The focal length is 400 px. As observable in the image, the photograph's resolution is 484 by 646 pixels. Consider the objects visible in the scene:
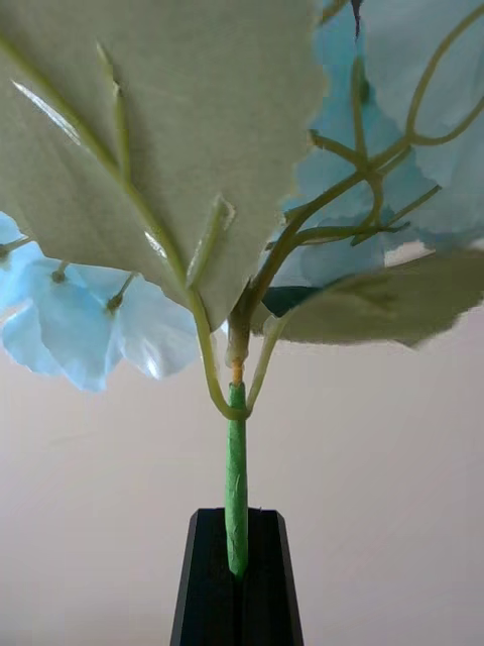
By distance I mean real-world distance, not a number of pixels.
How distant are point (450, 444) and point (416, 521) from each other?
0.156ft

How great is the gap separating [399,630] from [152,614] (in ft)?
0.45

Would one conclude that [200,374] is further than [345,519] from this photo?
Yes

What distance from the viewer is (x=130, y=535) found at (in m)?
0.24

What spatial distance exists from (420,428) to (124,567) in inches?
7.69

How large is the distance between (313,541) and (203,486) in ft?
0.23

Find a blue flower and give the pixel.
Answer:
[403, 152]

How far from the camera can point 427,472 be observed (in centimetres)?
22.7

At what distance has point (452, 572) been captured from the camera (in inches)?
8.39

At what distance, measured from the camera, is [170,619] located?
22.4cm

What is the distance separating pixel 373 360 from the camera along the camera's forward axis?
24.7 centimetres

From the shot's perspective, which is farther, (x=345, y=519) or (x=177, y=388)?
(x=177, y=388)

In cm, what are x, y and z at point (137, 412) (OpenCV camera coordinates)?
(-6.6, 5.8, 25.7)

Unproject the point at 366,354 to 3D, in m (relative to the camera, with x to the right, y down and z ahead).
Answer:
(0.080, 0.020, 0.248)

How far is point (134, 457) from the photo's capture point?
25.0cm

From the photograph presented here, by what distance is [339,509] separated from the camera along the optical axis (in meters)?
0.23

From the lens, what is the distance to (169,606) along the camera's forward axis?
0.23m
